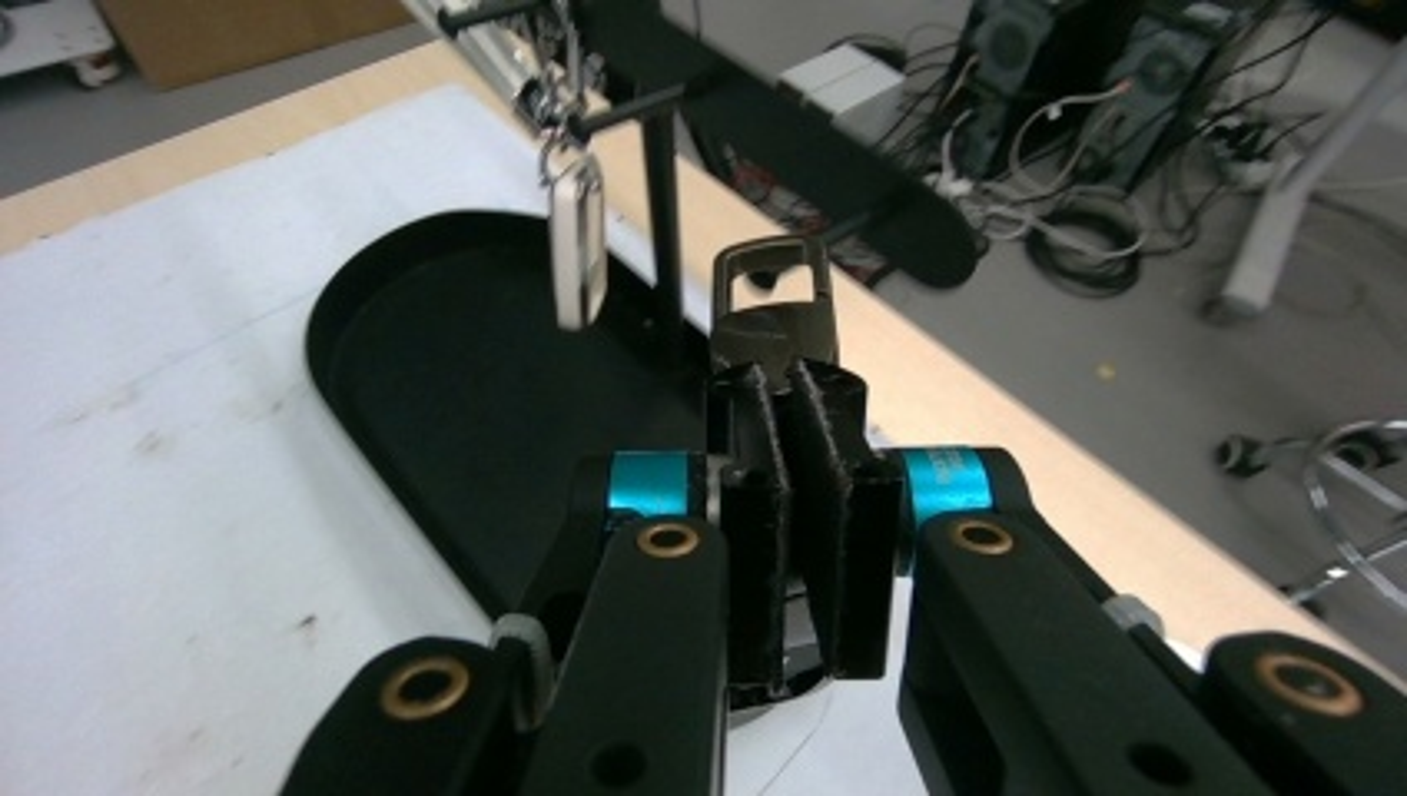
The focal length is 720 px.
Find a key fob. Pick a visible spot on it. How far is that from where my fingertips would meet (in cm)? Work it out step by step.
Where the fingertips would meet: pixel (759, 452), depth ≈ 11.2 cm
Key fob: pixel (572, 194), depth ≈ 26.4 cm
Forward = object depth − fingertip depth = 26.4 − 11.2 = 15.2 cm
Right of the fingertips ≈ -5.6 cm
Down from the fingertips ≈ -8.4 cm
Distance = √(forward² + right² + down²) = √(15.2² + (-5.6)² + (-8.4)²) = 18.2 cm
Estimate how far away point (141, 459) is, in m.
0.327
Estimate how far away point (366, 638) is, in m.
0.285
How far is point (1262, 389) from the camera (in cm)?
116.7
